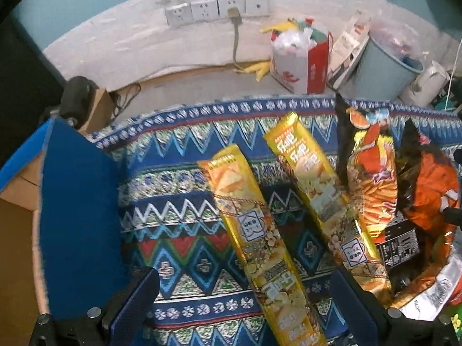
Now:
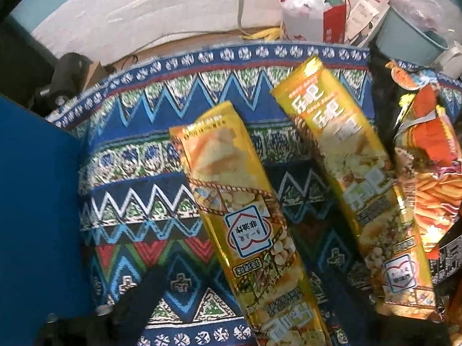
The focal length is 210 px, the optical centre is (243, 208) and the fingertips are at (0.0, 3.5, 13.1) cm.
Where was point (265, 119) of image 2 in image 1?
[259, 156]
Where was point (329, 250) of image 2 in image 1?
[305, 242]
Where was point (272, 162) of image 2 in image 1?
[264, 185]
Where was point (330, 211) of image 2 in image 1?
[304, 216]
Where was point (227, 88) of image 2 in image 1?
[233, 133]
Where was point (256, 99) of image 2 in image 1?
[253, 142]
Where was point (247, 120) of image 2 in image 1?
[247, 156]
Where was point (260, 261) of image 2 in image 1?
[259, 244]
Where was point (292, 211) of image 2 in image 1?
[278, 217]
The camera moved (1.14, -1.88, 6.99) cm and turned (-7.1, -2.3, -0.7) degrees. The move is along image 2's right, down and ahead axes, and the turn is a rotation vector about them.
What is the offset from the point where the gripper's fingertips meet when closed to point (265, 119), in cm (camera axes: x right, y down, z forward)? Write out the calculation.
Match in image 1: (259, 156)
Lens distortion: small
With the camera's turn undone = (259, 156) rotated by (7.1, 2.3, 0.7) degrees = (269, 127)
Parallax in y = 127 − 119 = 8 px, too small to triangulate
Depth by eye ≈ 14.0 cm
Right of the camera ≈ 1.6 cm
Down from the camera ≈ -6.3 cm
Offset = (right, down, depth) − fingertips = (1.6, -6.3, 14.0) − (0.0, 3.5, 13.1) = (1.6, -9.8, 0.9) cm
Between the fingers? no
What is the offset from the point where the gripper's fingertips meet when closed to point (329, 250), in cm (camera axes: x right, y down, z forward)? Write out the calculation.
Match in image 1: (305, 242)
Lens distortion: small
With the camera's turn undone = (305, 242) rotated by (7.1, 2.3, 0.7) degrees = (313, 217)
Parallax in y = 217 − 250 = -33 px
Pixels from centre = 217 − 208 = 9 px
Depth = (focal length × move down − pixels from centre × move ahead) ÷ parallax = (210 × (-1.88) − 9 × 6.99) ÷ (-33) = (-394.8 − 62.91) ÷ (-33) = -457.71 ÷ (-33) = 13.9 cm
Right of the camera ≈ 6.2 cm
Down from the camera ≈ 3.0 cm
Offset = (right, down, depth) − fingertips = (6.2, 3.0, 13.9) − (0.0, 3.5, 13.1) = (6.2, -0.5, 0.8) cm
Between the fingers? no
